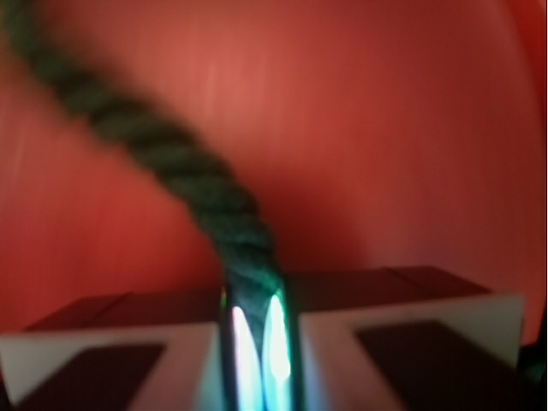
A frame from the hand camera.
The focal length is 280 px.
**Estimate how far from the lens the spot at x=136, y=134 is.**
The depth is 6.5 cm.

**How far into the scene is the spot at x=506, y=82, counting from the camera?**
The depth is 7.2 cm.

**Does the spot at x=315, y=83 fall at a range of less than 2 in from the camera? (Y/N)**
N

